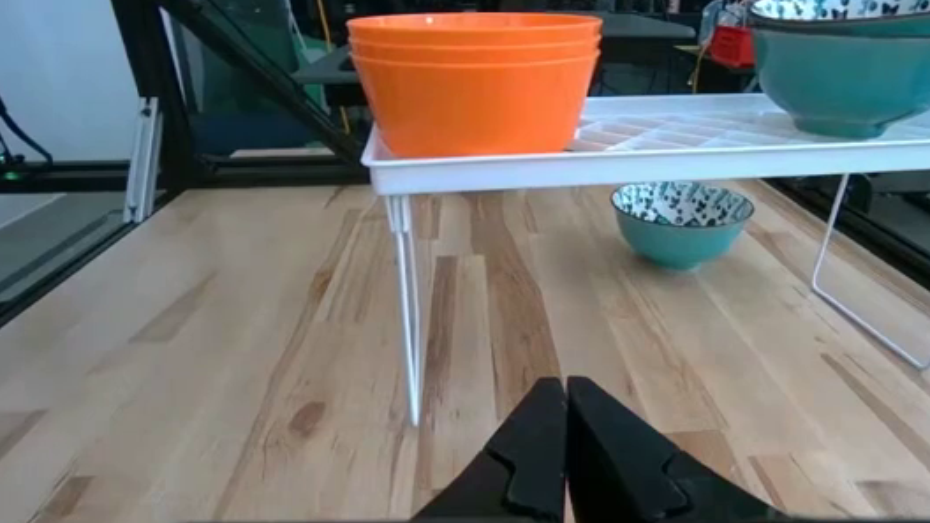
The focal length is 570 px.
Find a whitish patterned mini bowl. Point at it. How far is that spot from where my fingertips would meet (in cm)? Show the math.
Where the fingertips would meet: pixel (569, 401), depth ≈ 10.9 cm
Whitish patterned mini bowl: pixel (705, 212), depth ≈ 51.2 cm
Ahead = object depth - fingertip depth = 51.2 - 10.9 = 40.3 cm
Right of the fingertips ≈ 16.1 cm
Down from the fingertips ≈ -10.1 cm
Total distance = √(ahead² + right² + down²) = √(40.3² + 16.1² + (-10.1)²) = 44.6 cm
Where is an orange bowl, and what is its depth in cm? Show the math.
Location: (494, 108)
Edge pixels: (371, 107), (582, 104)
Size in pixels = √((582 - 371)² + (107 - 104)²) = 211 px
Real size ≈ 10.4 cm
Depth = focal length × real size / size in pixels = 570 × 10.4 / 211 = 28.1 cm
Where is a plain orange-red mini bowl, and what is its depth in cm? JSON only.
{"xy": [571, 48], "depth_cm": 25.8}
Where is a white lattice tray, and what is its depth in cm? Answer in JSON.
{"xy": [677, 132], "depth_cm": 33.2}
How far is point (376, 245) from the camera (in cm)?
55.1
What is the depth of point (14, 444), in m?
0.31
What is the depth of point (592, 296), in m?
0.46
